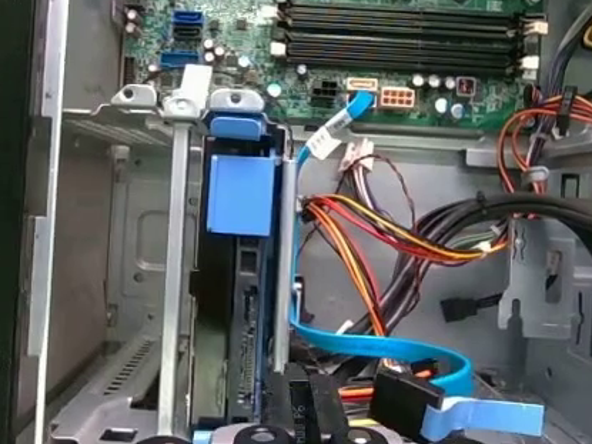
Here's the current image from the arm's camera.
### The disk seen at x=233, y=317 — depth (m)? A rough figure will do. Answer in a sentence.
Relative to the camera, the disk seen at x=233, y=317 sits at a depth of 0.20 m.

### Which is the far one, pixel x=424, y=133 or pixel x=86, y=307? Answer in a sentence.
Checking pixel x=424, y=133 against pixel x=86, y=307, the farther from the camera turns out to be pixel x=424, y=133.

### How far into the scene is pixel x=468, y=80, counting from the camera (m)? A rough figure will do. Answer in a sentence.
Relative to the camera, pixel x=468, y=80 sits at a depth of 0.33 m.

### Guess how far pixel x=130, y=3 is from the lens. Use m. A rough figure will do. Answer in a sentence.
The camera is separated from pixel x=130, y=3 by 0.31 m.

